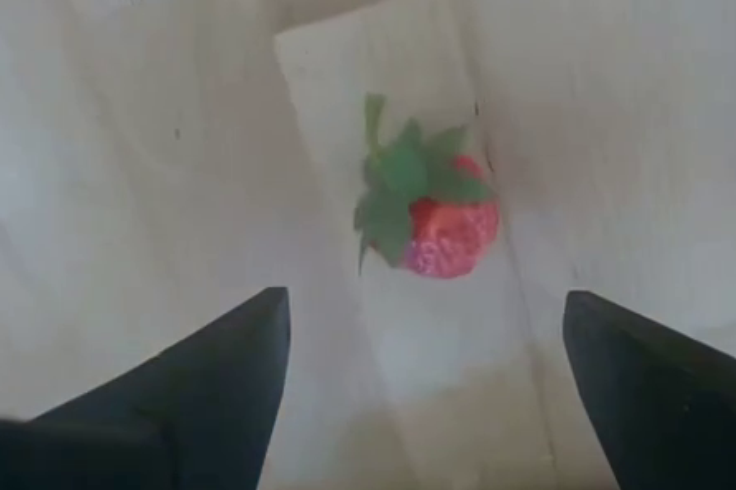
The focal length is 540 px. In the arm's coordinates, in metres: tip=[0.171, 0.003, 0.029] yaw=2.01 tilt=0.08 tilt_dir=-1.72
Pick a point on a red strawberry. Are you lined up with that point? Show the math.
Red strawberry: pixel (438, 228)
Where the gripper would land: (425, 291)
Offset right in the picture ≈ 0.002 m
Offset up in the picture ≈ 0.018 m
Picture right, in the arm's axes = (cos(yaw), sin(yaw)) = (cos(2.01), sin(2.01)) = (-0.425, 0.905)
Picture up, in the arm's axes = (-sin(yaw), cos(yaw)) = (-0.905, -0.425)
Move = offset right * picture right + offset up * picture up = 0.002 * (-0.425, 0.905) + 0.018 * (-0.905, -0.425) = (-0.017, -0.006) m
Goal = tip + move = (0.171, 0.003) + (-0.017, -0.006) = (0.154, -0.003) m
Distance to move = sqrt((-0.017)^2 + (-0.006)^2) = 0.018 m
Lined up (within 0.02 m)? 0.018 < 0.02, so yes
